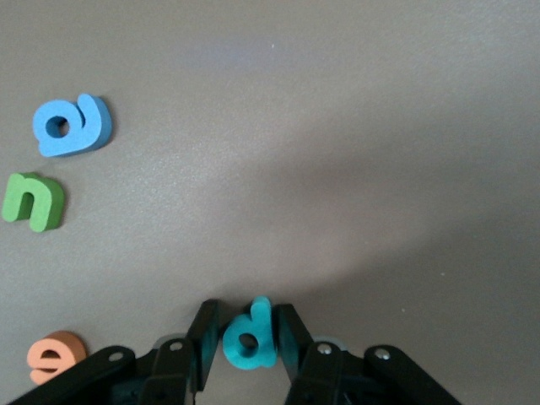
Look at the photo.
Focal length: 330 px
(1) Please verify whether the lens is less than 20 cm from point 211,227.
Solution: yes
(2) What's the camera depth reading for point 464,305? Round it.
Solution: about 15 cm
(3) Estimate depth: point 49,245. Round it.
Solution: about 16 cm
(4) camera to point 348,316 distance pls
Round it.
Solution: about 15 cm
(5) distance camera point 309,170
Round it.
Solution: about 15 cm
